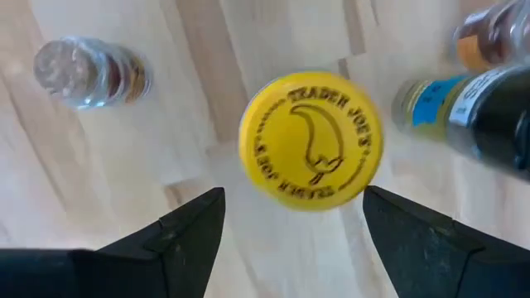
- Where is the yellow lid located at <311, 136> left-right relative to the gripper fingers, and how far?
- Right: 0.005 m.
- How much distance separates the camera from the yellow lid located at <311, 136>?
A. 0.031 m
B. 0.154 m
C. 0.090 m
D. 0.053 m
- C
